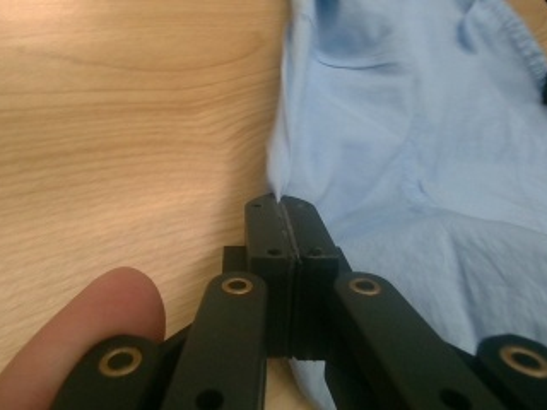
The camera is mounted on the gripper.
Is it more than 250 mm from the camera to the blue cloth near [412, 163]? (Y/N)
N

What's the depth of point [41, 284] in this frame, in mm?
The camera is 85 mm from point [41, 284].

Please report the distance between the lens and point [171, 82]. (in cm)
13.0 cm, roughly.

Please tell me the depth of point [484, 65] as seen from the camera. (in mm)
Somewhere near 257 mm.

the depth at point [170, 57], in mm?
Depth: 135 mm.

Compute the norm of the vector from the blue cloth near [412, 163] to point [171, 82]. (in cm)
Best guess: 11.1 cm.

